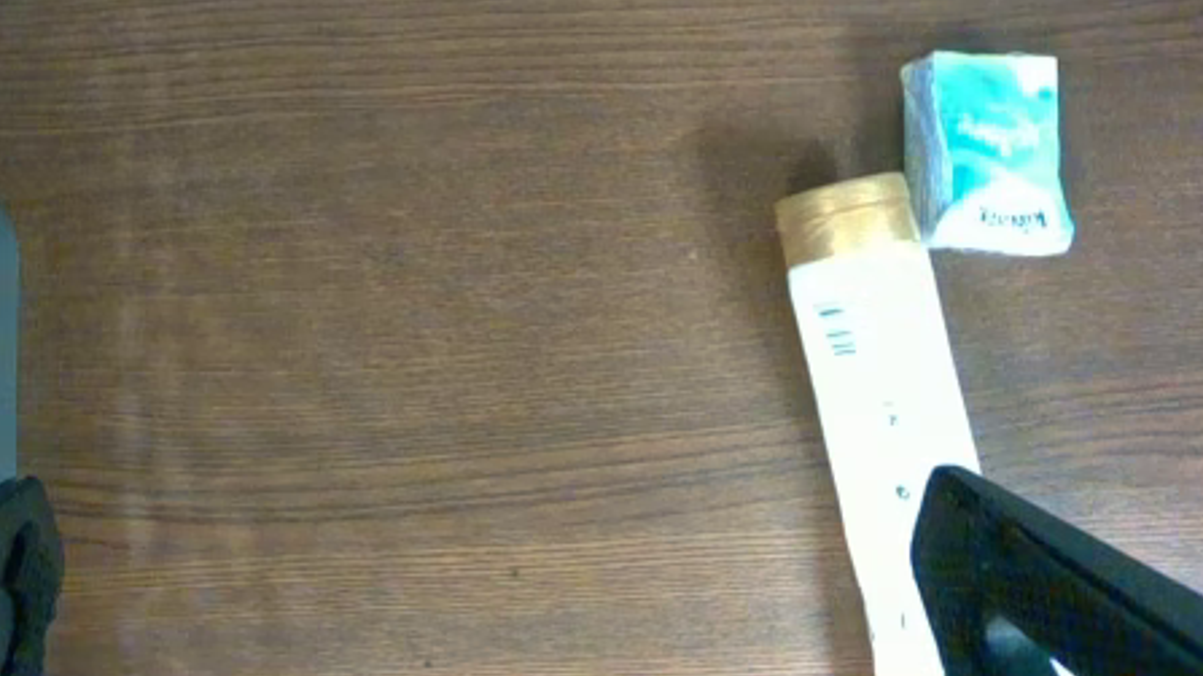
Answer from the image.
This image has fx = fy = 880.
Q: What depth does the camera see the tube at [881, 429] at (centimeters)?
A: 30.3 cm.
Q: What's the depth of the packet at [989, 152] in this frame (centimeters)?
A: 32.0 cm.
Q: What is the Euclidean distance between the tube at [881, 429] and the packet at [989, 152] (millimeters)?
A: 110 mm.
